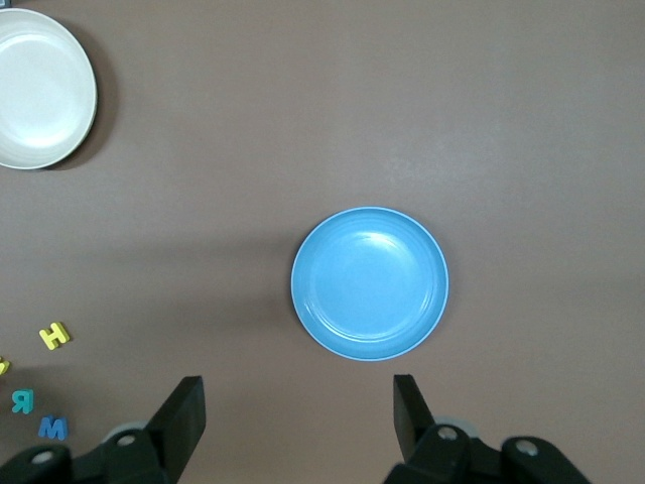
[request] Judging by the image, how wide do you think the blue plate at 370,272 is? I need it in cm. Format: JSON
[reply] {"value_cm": 19.7}
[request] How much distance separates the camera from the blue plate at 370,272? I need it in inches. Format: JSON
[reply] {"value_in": 19.9}
